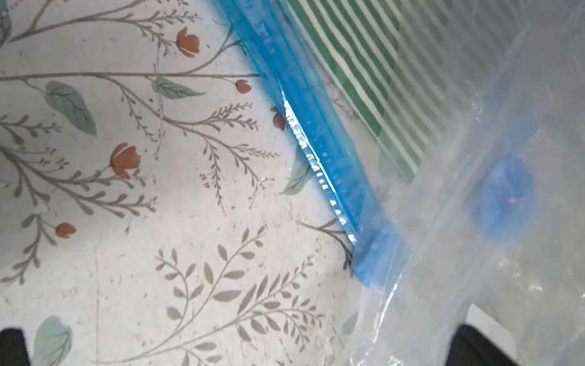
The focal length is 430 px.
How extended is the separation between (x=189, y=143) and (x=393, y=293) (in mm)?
139

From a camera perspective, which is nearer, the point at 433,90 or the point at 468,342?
the point at 468,342

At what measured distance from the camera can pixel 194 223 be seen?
6.86 inches

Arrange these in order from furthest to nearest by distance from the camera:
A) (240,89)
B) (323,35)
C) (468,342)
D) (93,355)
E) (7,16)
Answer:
(323,35) > (240,89) > (93,355) > (7,16) > (468,342)

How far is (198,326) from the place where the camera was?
17.7 cm

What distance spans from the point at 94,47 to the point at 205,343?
0.117 meters

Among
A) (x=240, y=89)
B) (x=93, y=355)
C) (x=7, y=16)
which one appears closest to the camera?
(x=7, y=16)

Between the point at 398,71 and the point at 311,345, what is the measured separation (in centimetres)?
14.6

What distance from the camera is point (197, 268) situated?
0.176 metres

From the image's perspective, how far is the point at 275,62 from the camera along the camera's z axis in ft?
0.636

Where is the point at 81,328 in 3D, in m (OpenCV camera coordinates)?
(-0.073, 0.046, 0.148)

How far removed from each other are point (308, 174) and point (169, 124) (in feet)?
0.246

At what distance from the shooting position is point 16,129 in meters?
0.131

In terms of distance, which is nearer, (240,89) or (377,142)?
(240,89)

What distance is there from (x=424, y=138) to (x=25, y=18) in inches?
8.59

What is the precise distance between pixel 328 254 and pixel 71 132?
0.131 meters

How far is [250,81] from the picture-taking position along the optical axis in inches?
7.49

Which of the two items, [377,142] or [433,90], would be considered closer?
[377,142]

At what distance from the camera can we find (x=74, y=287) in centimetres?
14.6

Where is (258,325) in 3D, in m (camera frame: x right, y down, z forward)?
(-0.016, 0.055, 0.195)

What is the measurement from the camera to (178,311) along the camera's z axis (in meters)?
0.171

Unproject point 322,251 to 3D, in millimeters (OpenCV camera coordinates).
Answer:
(12, 29, 218)

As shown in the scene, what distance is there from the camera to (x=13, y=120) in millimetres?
131
